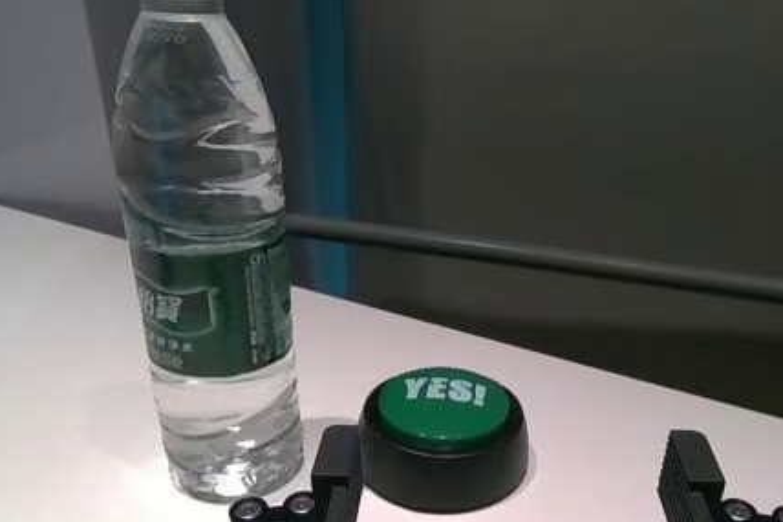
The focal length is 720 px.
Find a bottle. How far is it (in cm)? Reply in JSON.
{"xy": [194, 136], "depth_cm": 24.0}
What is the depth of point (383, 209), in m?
0.945
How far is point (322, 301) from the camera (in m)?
0.523
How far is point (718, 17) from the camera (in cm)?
71.5
